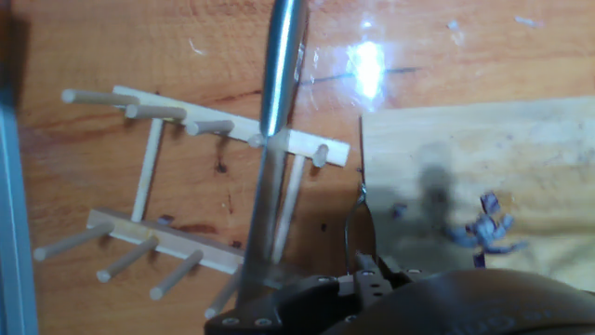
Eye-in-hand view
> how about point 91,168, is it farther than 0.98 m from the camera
no
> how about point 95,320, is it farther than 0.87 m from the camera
no
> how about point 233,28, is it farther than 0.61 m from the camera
no
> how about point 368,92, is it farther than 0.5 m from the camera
no
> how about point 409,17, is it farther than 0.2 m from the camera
yes
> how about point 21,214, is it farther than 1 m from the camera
no
